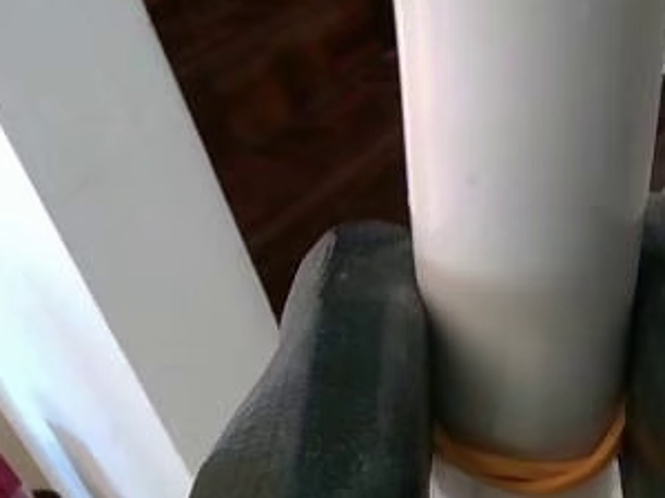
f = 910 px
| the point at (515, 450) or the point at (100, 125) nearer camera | the point at (515, 450) |
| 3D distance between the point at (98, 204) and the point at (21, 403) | 16.9 inches |
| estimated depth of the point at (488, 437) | 3.3 inches |
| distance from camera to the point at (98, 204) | 28.1 inches |
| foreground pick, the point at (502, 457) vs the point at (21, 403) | the point at (502, 457) |
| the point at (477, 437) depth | 3.3 inches |
